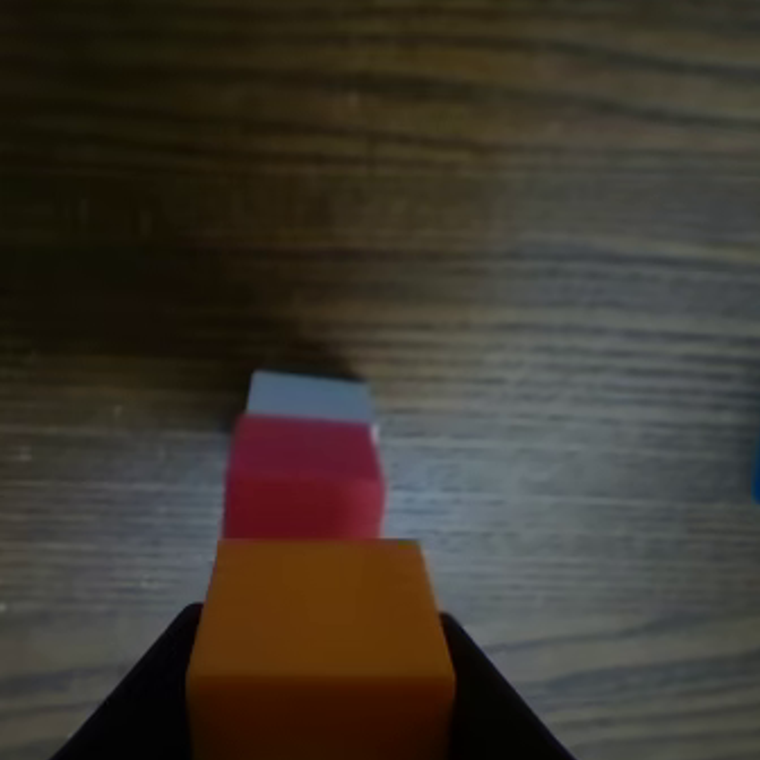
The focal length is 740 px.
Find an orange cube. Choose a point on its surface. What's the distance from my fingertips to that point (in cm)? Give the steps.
Where the fingertips would meet: pixel (311, 655), depth ≈ 9.6 cm
Orange cube: pixel (322, 679), depth ≈ 7.6 cm
Ahead = object depth - fingertip depth = 7.6 - 9.6 = -2.0 cm
Right of the fingertips ≈ 0.1 cm
Down from the fingertips ≈ -0.5 cm
Distance = √(ahead² + right² + down²) = √((-2.0)² + 0.1² + (-0.5)²) = 2.1 cm
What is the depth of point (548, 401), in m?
0.17
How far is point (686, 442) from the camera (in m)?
0.17
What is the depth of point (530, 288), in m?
0.16
